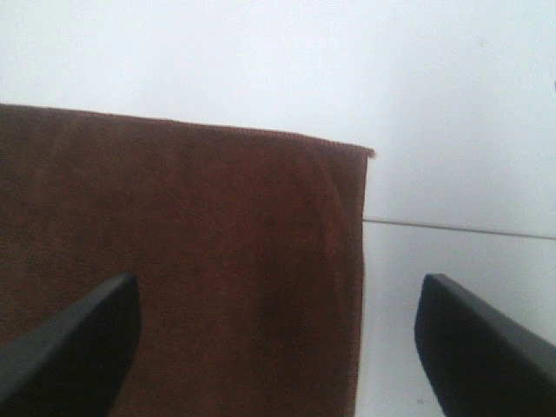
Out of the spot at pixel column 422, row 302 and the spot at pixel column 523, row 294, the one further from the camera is the spot at pixel column 523, row 294.
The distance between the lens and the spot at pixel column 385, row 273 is 23 centimetres.
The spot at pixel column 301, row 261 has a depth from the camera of 23 centimetres.
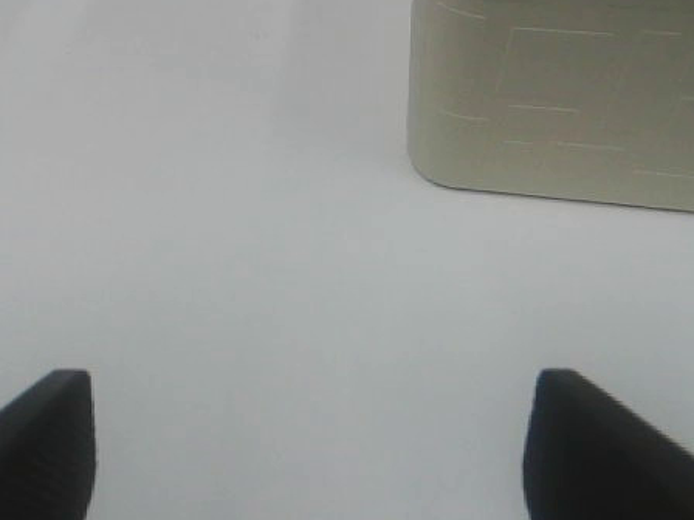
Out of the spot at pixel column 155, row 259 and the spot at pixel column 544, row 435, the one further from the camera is the spot at pixel column 155, row 259.
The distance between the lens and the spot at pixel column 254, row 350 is 42 centimetres.
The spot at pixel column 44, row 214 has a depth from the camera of 46 centimetres.
